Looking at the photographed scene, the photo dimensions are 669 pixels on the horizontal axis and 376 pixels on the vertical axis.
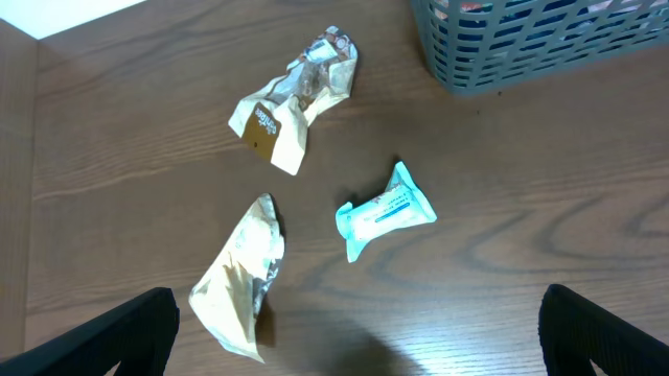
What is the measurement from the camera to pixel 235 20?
0.58 meters

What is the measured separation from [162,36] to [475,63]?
21.51 inches

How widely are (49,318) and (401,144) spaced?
62.2 centimetres

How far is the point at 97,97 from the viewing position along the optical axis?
2.020ft

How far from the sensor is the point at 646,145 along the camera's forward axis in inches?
16.02

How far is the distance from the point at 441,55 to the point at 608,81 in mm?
244

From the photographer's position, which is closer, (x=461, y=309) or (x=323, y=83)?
(x=461, y=309)

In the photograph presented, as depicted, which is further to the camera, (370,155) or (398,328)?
(370,155)

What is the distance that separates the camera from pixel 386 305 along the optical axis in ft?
1.43

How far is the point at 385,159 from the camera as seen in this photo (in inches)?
18.66

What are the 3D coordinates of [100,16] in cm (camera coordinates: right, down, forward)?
(-46.0, -33.6, 65.6)

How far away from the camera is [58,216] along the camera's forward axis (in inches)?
22.89

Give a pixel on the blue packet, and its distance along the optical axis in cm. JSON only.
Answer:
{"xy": [386, 212], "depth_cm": 41.4}

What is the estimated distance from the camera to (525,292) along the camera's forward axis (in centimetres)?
40.4

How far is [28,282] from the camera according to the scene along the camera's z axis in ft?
1.86

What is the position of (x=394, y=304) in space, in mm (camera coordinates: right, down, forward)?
(74, 149, 433)

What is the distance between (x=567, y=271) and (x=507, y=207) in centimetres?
9.8

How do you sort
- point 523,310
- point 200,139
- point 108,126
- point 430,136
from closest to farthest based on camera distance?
point 523,310
point 430,136
point 200,139
point 108,126
